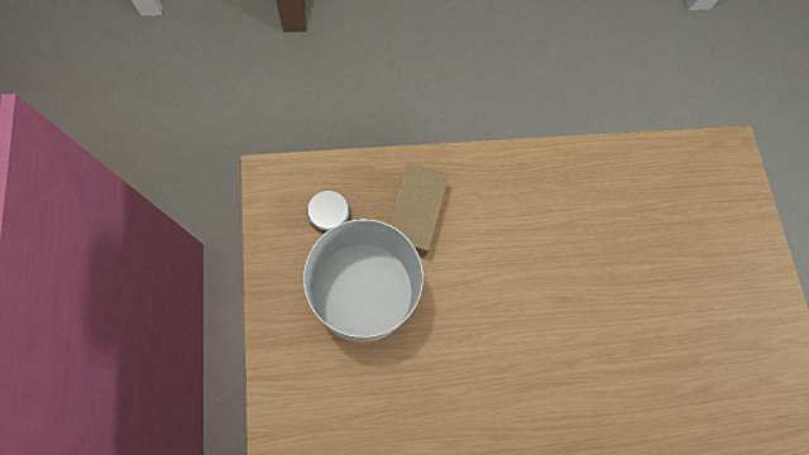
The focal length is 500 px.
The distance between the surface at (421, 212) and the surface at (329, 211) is 0.18 m.
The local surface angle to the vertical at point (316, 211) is 89°.
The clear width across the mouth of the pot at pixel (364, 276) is 0.19 m.
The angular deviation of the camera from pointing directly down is 16°.
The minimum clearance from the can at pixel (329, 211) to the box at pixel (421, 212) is 0.08 m.
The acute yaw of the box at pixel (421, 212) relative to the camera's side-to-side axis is 75°.
